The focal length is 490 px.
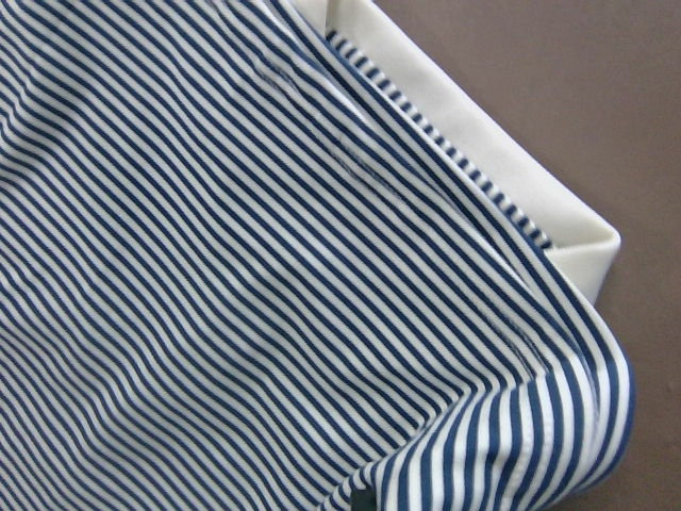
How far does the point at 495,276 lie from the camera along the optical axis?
0.673ft

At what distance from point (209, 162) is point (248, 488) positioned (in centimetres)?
16.4

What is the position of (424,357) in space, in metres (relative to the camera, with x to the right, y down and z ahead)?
(0.036, 0.045, 0.213)

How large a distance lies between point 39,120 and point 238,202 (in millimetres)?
118

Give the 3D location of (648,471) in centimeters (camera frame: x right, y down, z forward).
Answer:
(12.7, 9.0, 20.3)

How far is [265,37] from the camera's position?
0.219 metres

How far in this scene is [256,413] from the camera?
0.245 meters

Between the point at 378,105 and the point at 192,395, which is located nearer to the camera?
the point at 378,105

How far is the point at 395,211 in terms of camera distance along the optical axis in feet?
0.707

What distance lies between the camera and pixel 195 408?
9.93 inches

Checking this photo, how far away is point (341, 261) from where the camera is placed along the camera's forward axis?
0.222m

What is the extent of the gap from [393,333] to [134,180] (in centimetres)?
15.1

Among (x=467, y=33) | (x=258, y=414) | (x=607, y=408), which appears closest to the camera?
(x=607, y=408)

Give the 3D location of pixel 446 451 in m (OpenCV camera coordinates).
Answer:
(0.039, 0.074, 0.184)

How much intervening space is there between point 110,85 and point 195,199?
2.85 inches

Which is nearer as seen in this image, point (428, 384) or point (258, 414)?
point (428, 384)

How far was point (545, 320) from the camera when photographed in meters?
0.200

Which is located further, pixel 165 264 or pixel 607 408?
pixel 165 264

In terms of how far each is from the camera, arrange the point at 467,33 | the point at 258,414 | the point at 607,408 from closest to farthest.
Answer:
the point at 607,408 → the point at 467,33 → the point at 258,414

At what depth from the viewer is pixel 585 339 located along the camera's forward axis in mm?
197

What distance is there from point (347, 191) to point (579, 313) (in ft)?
0.357

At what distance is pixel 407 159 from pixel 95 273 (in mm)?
174

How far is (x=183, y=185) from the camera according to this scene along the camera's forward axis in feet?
0.800
